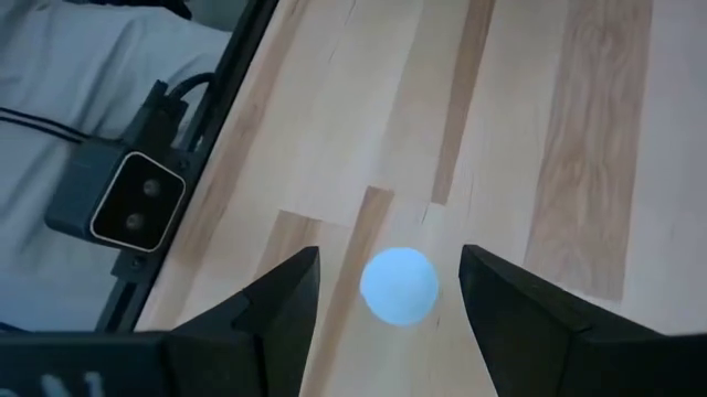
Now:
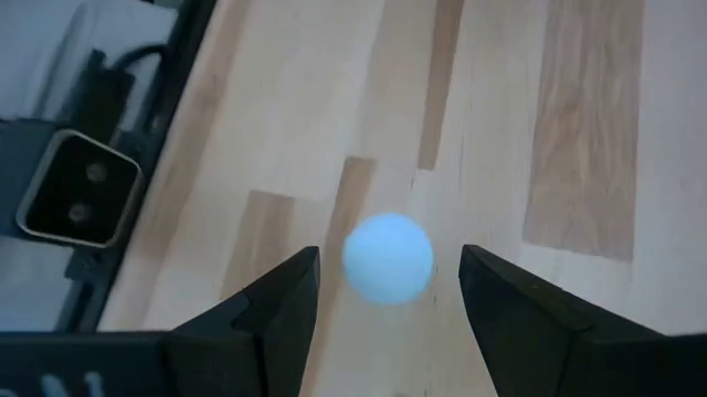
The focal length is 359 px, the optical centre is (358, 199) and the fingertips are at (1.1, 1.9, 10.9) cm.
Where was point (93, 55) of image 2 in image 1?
[157, 86]
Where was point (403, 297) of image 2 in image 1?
[410, 319]
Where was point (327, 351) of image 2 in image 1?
[337, 363]
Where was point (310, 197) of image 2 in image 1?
[332, 221]
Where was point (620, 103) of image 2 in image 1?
[619, 155]
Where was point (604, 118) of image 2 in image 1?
[604, 168]
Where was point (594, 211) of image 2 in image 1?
[589, 252]
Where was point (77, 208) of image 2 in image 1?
[133, 218]
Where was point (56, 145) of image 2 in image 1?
[123, 163]
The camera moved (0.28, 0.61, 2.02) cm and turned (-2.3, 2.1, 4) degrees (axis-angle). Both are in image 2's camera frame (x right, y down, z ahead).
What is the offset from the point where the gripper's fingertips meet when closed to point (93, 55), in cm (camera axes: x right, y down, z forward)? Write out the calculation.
Same point in image 1: (157, 86)
Lens distortion: small
With the camera's turn undone = (157, 86) rotated by (2.3, -2.1, -4) degrees = (128, 83)
Parallax in x = 128 − 93 = 35 px
Pixels from centre = 128 − 358 = -230 px
Depth = (focal length × move right − pixels from centre × move ahead) ÷ parallax = (359 × 0.28 − (-230) × 2.02) ÷ 35 = (100.52 − (-464.6)) ÷ 35 = 565.12 ÷ 35 = 16.1 cm
Right of the camera ≈ -12.1 cm
Down from the camera ≈ -6.6 cm
Offset = (right, down, depth) − fingertips = (-12.1, -6.6, 16.1) − (1.1, 1.9, 10.9) = (-13.2, -8.5, 5.2) cm
Would closing now pinch that exact spot? no
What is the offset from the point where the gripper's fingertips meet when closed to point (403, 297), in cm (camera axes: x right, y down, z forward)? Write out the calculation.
Same point in image 1: (410, 319)
Lens distortion: small
With the camera's turn undone = (410, 319) rotated by (2.3, -2.1, -4) degrees = (404, 299)
Parallax in y = 299 − 297 = 2 px, too small to triangulate
Estimated depth ≈ 10.0 cm
Right of the camera = (x − centre x) × depth ÷ focal length = (403 − 358) × 10.0 ÷ 359 = 1.3 cm
Down from the camera = (y − centre y) × depth ÷ focal length = (297 − 199) × 10.0 ÷ 359 = 2.7 cm
Offset = (right, down, depth) − fingertips = (1.3, 2.7, 10.0) − (1.1, 1.9, 10.9) = (0.2, 0.8, -0.9) cm
Would closing now pinch that exact spot? yes
